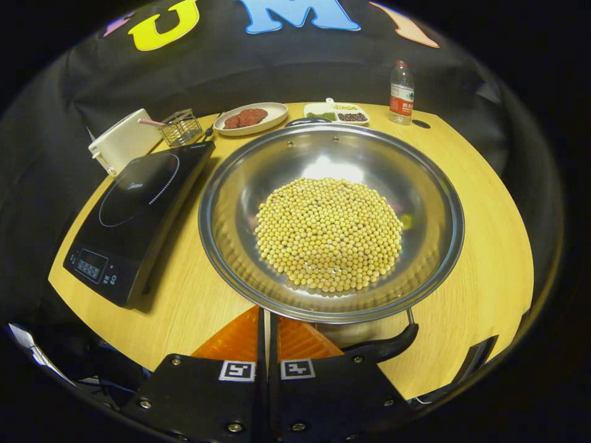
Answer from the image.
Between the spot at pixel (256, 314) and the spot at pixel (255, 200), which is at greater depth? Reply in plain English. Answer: Between the spot at pixel (256, 314) and the spot at pixel (255, 200), the greater distance from the camera belongs to the spot at pixel (255, 200).
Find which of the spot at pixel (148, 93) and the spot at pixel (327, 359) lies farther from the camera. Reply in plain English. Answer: In this photo, of the spot at pixel (148, 93) and the spot at pixel (327, 359), the more distant one is the spot at pixel (148, 93).
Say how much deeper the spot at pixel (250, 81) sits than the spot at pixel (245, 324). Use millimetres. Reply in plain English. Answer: From the viewpoint, the spot at pixel (250, 81) is farther than the spot at pixel (245, 324) by approximately 372 mm.
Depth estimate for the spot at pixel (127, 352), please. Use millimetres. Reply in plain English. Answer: The spot at pixel (127, 352) lies at roughly 137 mm from the camera.
